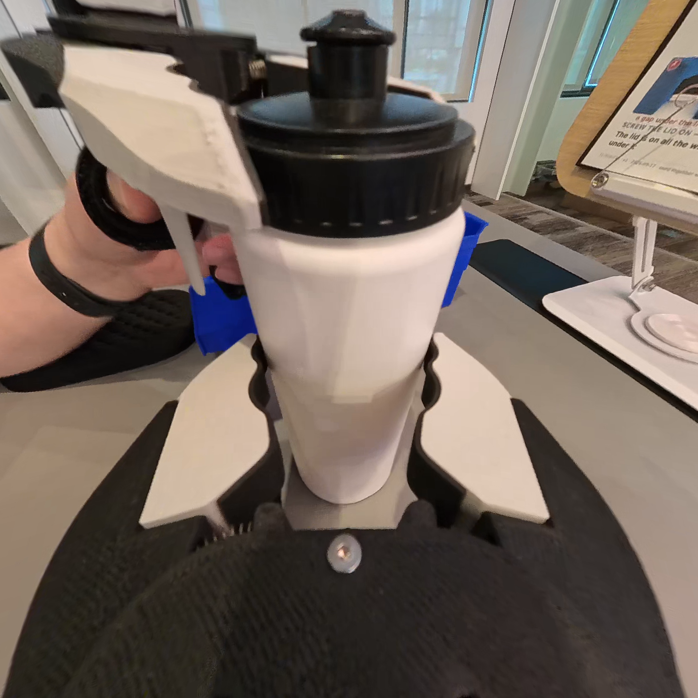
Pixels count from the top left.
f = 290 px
camera to the point at (x=45, y=209) distance pls
Give it in m. No need to be exact. Answer in JSON. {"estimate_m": 1.9}
camera to the point at (x=620, y=238) distance pls
Give it in m. No need to be exact. Answer in JSON. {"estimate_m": 2.2}
camera to the point at (x=579, y=67) distance pls
Give it in m. No need to be exact. Answer in JSON. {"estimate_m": 2.9}
camera to the point at (x=526, y=130) distance pls
Give it in m. No need to be exact. Answer in JSON. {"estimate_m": 2.8}
camera to the point at (x=145, y=23) distance pls
Give it in m. No need to be exact. Answer in JSON. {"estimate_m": 0.1}
How far is the point at (x=579, y=67) away from the point at (x=45, y=209), in m? No need to be exact. Answer in JSON. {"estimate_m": 4.8}
Of the point at (x=259, y=468) and the point at (x=342, y=428), which sits deeper in the scene? Answer in JSON. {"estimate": "point at (x=342, y=428)"}
